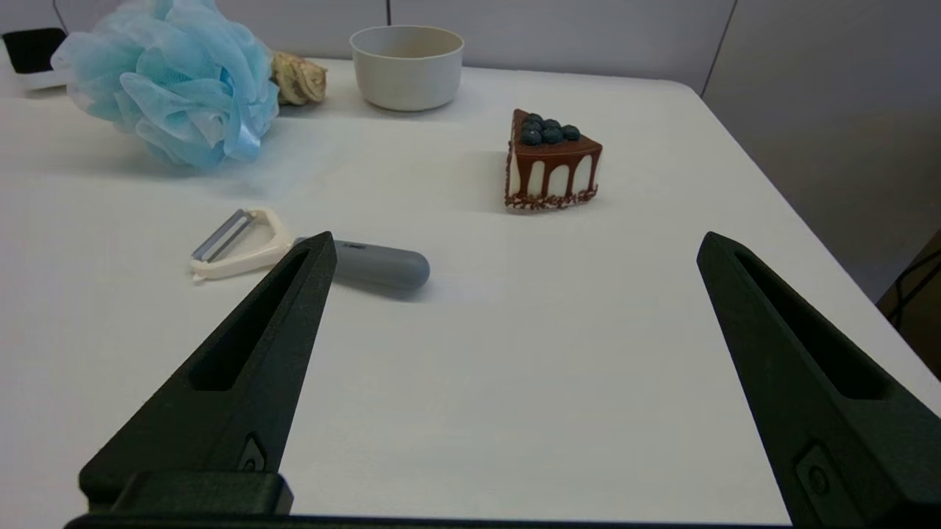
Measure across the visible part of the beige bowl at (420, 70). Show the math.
Real size ≈ 10.6 cm
Edges: (355, 68), (461, 68)
Apparent size = 461 - 355 = 106 px
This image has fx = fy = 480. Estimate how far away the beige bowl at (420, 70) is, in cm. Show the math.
Depth = focal length · real size / apparent size = 480 · 10.6 / 106 = 48.0 cm
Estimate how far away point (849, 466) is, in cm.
7.3
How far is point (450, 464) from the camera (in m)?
0.209
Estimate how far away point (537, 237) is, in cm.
34.3
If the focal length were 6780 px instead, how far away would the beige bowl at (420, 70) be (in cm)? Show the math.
Depth = focal length · real size / apparent size = 6780 · 10.6 / 106 = 678.0 cm
